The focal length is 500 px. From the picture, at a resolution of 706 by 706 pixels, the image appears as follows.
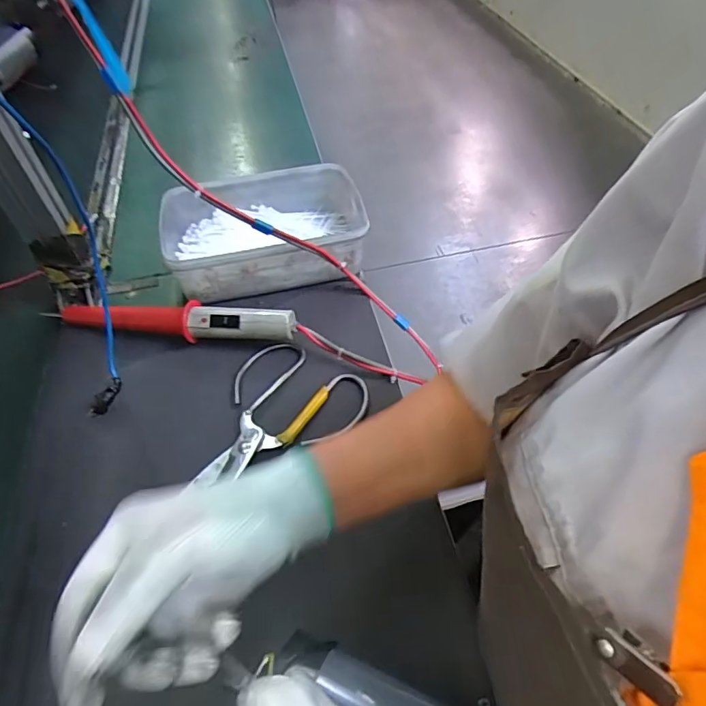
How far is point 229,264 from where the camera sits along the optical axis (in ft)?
1.714

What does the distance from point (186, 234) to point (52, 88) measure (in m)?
0.700

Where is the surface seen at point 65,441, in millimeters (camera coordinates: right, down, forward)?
(-265, 82, 462)

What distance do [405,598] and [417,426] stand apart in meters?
0.131

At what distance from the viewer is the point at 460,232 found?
182.7cm

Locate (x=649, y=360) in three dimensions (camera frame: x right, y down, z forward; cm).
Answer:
(11.3, 0.3, 19.2)

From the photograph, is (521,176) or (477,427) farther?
(521,176)

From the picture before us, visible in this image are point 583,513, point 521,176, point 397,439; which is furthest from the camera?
point 521,176

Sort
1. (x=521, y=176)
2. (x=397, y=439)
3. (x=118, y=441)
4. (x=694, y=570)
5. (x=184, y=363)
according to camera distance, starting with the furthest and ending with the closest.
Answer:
(x=521, y=176) → (x=184, y=363) → (x=118, y=441) → (x=397, y=439) → (x=694, y=570)

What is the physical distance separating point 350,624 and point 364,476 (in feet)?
0.375

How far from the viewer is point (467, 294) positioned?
164.5cm

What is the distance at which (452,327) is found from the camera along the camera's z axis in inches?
64.09

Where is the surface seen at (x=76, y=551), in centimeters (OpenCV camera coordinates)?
(-21.7, 15.6, 39.3)

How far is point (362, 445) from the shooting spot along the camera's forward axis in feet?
1.054

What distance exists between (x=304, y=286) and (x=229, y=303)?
8.7 cm

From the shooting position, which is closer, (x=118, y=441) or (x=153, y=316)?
(x=118, y=441)

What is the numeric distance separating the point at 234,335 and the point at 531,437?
354mm

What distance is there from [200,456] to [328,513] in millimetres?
190

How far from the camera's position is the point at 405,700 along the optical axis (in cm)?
27.8

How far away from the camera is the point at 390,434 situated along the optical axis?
324 mm

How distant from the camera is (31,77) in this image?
1040mm

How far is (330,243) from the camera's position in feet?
1.735

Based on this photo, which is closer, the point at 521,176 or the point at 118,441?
the point at 118,441
